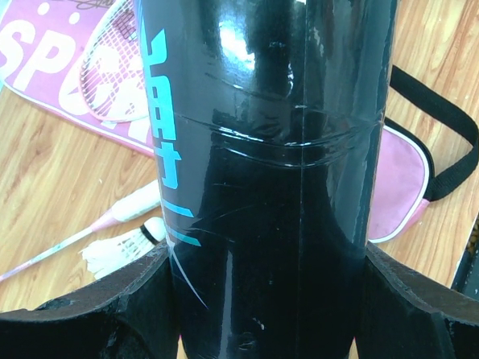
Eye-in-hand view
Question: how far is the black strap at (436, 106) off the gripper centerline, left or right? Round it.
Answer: Right: 14 centimeters

